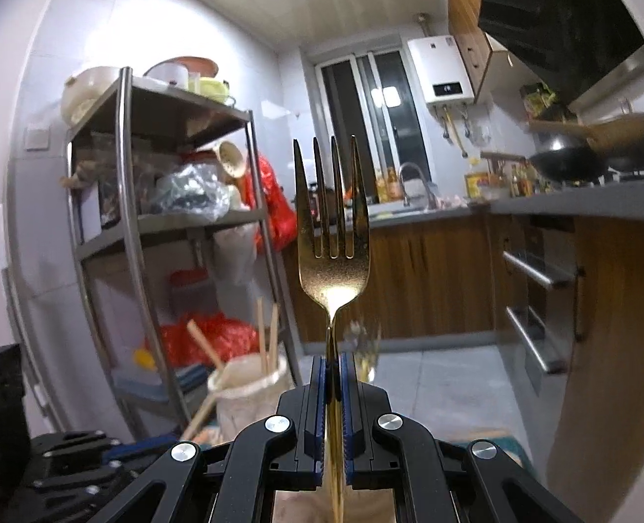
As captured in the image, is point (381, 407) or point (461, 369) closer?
point (381, 407)

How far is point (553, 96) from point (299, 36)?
6.368 ft

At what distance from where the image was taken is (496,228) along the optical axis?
121.0 centimetres

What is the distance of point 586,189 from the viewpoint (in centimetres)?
31.3

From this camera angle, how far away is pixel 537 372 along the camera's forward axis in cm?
68.5

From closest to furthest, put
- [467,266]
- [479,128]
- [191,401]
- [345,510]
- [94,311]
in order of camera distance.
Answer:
[345,510], [191,401], [94,311], [467,266], [479,128]

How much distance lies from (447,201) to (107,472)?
2.016m

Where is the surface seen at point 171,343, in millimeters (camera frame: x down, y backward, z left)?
(219, -749, 420)

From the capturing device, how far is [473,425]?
918 mm

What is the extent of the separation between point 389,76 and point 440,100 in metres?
0.601

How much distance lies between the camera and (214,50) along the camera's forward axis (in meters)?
1.371

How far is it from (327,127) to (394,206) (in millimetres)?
880

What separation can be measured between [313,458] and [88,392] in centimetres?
97.0

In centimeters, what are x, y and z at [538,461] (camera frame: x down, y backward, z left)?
(55.6, -55.7, -61.8)

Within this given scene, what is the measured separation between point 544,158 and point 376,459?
3.755 ft

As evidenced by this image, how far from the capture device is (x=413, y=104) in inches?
81.38

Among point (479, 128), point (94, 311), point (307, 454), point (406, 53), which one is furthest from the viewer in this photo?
point (406, 53)

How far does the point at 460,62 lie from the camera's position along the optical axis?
159.8cm

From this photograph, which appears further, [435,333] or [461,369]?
[435,333]

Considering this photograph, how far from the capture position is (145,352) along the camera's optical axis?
2.367 ft

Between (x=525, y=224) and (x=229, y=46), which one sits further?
(x=229, y=46)

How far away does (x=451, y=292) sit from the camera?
152.4 cm

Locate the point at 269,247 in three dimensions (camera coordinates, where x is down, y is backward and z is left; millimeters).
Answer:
(-50, -1056, 182)
